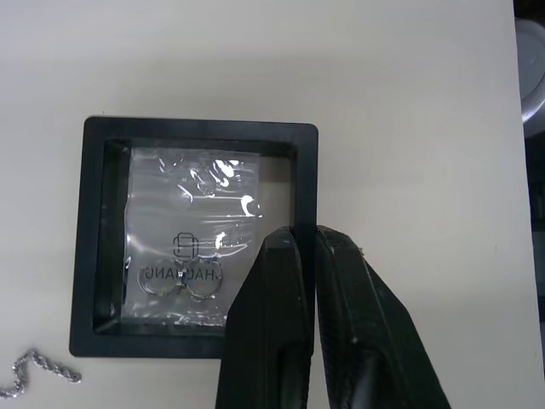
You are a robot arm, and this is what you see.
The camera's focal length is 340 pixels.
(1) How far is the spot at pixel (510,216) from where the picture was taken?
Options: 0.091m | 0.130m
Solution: 0.130m
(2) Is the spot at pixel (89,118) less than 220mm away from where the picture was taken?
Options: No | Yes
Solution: Yes
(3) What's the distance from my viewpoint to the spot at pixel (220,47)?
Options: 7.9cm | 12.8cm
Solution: 12.8cm
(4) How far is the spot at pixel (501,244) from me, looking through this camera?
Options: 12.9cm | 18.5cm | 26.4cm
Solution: 12.9cm
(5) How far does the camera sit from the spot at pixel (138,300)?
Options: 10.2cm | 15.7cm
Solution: 10.2cm
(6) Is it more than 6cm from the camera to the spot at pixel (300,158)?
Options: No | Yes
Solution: Yes
